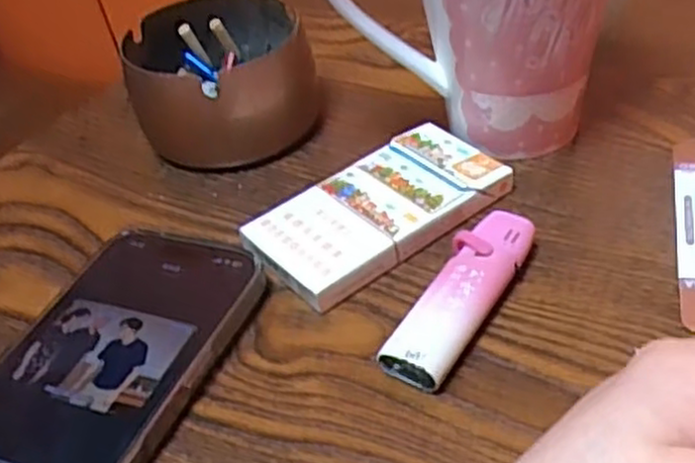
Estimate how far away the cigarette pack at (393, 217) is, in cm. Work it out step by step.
Opposite edges: (272, 277), (477, 149)
Physical size ≈ 10.2 cm
Size in the image = √((477 − 272)² + (277 − 149)²) = 242 px
Focal length ≈ 780 px
Depth = focal length × physical size ÷ size in the image = 780 × 10.2 ÷ 242 = 32.9 cm
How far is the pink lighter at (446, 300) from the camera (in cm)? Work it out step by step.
Opposite edges: (513, 213), (402, 381)
Physical size ≈ 7.4 cm
Size in the image = √((513 − 402)² + (381 − 213)²) = 201 px
Depth = focal length × physical size ÷ size in the image = 780 × 7.4 ÷ 201 = 28.7 cm
